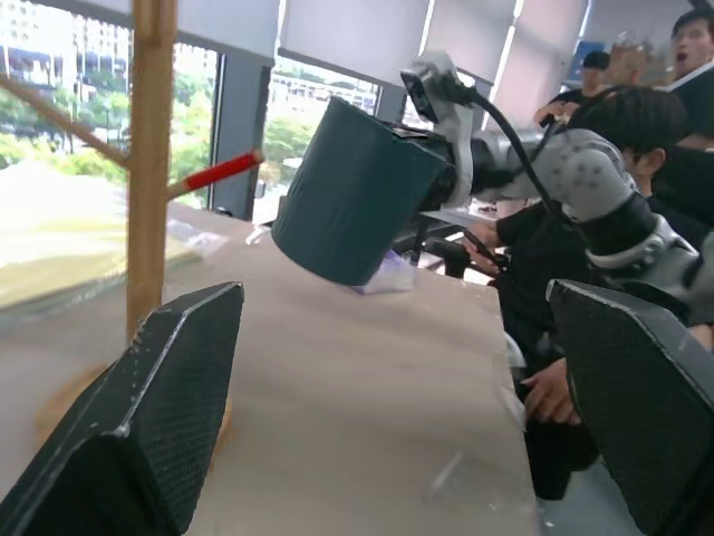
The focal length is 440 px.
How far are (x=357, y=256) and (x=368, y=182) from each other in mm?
45

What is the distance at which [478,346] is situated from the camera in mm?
499

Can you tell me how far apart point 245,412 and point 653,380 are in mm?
310

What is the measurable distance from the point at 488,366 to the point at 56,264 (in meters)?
0.454

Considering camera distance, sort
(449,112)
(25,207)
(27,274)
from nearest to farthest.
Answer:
1. (449,112)
2. (27,274)
3. (25,207)

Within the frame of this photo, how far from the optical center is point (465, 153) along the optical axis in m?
0.333

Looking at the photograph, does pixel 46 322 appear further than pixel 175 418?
Yes

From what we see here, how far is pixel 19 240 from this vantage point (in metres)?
0.464

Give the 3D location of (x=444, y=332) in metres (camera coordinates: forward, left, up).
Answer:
(0.517, -0.103, -0.072)

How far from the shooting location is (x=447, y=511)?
28.6cm

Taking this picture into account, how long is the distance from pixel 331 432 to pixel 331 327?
15.3 cm

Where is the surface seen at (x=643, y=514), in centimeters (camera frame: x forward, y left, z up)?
(6.8, -4.5, -3.8)

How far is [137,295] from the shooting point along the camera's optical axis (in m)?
0.255

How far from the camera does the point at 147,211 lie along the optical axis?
238mm

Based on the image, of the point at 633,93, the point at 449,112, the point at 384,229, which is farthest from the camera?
the point at 633,93

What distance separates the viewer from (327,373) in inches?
15.59

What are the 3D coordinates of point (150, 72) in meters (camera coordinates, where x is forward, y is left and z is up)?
(0.211, 0.099, 0.096)

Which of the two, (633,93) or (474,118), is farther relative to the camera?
(633,93)

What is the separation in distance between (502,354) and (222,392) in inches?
17.84

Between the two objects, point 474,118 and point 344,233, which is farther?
point 474,118

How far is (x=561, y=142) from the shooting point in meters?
0.358

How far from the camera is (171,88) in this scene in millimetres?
218

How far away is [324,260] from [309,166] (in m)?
0.057
